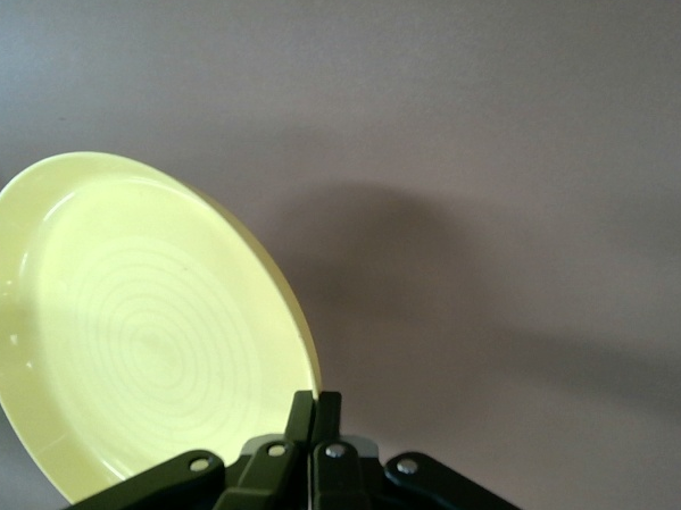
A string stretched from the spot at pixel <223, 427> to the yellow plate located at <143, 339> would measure 55 mm.
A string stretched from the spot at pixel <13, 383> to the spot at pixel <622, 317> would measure 322 mm.
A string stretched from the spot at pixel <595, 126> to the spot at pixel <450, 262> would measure 106 mm.
